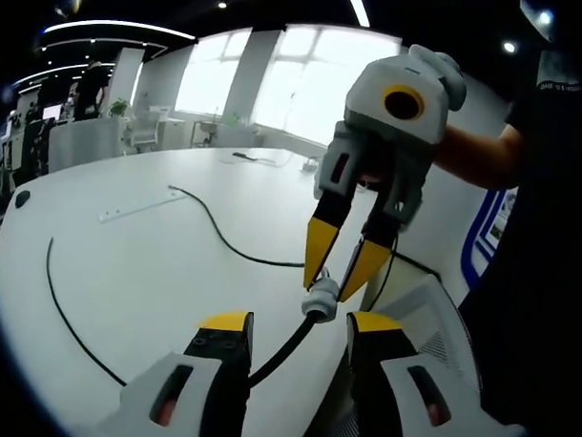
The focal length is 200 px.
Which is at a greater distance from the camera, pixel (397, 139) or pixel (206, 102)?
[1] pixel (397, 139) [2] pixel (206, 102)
[2] pixel (206, 102)
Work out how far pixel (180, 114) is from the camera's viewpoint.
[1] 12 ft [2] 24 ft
[1] 12 ft
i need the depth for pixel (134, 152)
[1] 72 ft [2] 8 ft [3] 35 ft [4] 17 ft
[2] 8 ft
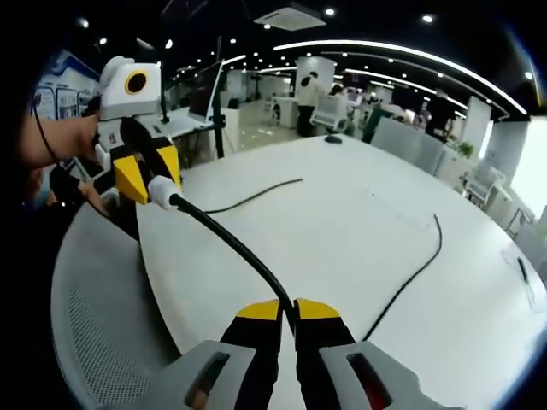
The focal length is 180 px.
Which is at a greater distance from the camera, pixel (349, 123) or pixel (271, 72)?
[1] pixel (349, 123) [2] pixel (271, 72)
[2] pixel (271, 72)
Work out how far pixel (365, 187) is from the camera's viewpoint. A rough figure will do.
2 ft.
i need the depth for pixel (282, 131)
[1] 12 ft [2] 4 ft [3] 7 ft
[1] 12 ft
